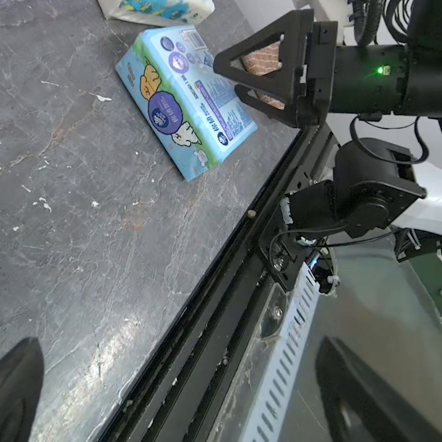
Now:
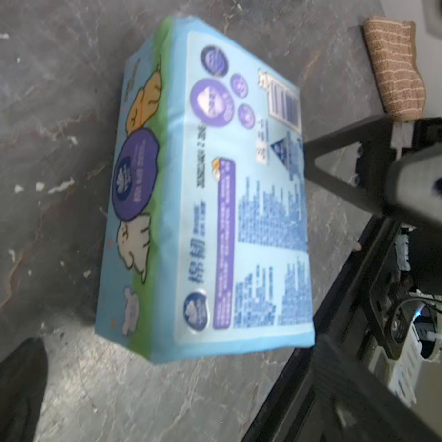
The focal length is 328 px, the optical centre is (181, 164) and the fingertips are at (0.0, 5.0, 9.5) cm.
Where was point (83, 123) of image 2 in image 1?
[4, 129]
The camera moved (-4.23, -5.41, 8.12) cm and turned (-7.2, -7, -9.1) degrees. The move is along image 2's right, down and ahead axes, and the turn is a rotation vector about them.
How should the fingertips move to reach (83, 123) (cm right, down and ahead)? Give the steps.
Match in image 1: (4, 129)
Lens distortion: small
With the camera's turn undone = (4, 129) rotated by (7.2, 7, 9.1) degrees = (59, 66)
Shift in y = 66 - 123 = -57 px
Pixels from centre = 66 - 164 = -98 px
Depth = (focal length × move down - pixels from centre × move ahead) / shift = (328 × (-5.41) - (-98) × 8.12) / (-57) = (-1774.48 - (-795.76)) / (-57) = -978.72 / (-57) = 17.2 cm
Right of the camera = (x - centre x) × depth / focal length = (83 - 181) × 17.2 / 328 = -5.1 cm
Down from the camera = (y - centre y) × depth / focal length = (123 - 164) × 17.2 / 328 = -2.1 cm
From the fingertips = (right, down, depth) - fingertips = (-5.1, -2.1, 17.2) - (0.0, 5.0, 9.5) = (-5.1, -7.1, 7.7) cm
Would closing now pinch that exact spot? no
